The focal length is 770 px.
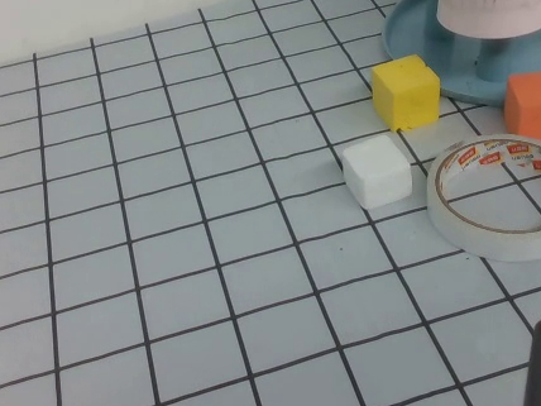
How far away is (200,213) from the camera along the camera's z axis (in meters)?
0.477

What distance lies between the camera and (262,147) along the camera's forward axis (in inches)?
20.40

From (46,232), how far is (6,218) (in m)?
0.032

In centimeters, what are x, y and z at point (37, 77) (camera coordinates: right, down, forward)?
(-18.2, -9.8, 60.9)

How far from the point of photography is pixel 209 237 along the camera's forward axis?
0.461 metres

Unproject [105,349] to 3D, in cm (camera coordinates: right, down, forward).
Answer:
(-8.6, 7.6, 40.8)

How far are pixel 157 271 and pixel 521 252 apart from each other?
20.4 centimetres

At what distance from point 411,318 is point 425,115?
16.5 centimetres

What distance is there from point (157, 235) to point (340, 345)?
5.38 inches

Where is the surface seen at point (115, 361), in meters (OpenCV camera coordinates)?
(-0.079, 0.081, 0.403)

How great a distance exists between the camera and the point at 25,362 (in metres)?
0.408

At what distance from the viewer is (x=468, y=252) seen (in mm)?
430

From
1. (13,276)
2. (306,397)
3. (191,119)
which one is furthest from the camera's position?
(191,119)

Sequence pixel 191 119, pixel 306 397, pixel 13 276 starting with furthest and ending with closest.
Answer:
1. pixel 191 119
2. pixel 13 276
3. pixel 306 397

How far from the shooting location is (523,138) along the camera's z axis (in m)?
0.471

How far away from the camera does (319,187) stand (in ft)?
1.582

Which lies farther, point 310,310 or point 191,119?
point 191,119

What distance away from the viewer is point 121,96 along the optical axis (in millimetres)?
578

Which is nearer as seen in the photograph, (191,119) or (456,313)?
(456,313)

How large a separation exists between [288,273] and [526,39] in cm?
28.5

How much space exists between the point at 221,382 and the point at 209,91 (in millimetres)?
254

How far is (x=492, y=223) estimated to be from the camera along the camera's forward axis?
443mm

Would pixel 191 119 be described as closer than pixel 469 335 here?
No
